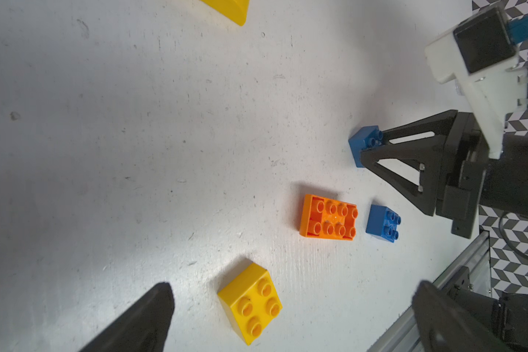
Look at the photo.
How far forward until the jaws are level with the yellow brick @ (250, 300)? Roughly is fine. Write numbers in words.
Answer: Four centimetres
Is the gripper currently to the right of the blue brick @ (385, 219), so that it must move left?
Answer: No
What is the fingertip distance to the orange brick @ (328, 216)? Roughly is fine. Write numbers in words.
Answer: Thirteen centimetres
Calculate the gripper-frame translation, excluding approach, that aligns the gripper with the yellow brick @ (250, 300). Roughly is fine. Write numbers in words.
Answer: Two centimetres left and seven centimetres down
